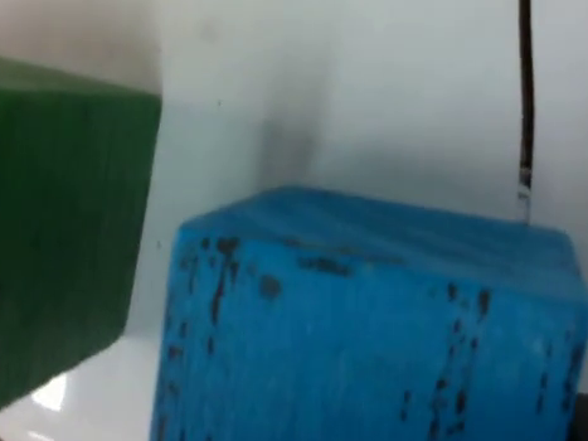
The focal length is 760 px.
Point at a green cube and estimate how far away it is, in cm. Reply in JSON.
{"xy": [28, 159], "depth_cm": 11.3}
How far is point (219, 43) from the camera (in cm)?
14.6
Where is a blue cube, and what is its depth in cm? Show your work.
Pixel: (372, 358)
Endpoints: (162, 347), (575, 396)
Apparent size = √((575 - 162)² + (396 - 347)²) = 416 px
Actual size ≈ 5.1 cm
Depth = focal length × actual size / apparent size = 760 × 5.1 / 416 = 9.3 cm
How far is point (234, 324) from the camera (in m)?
0.10
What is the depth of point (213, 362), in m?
0.10
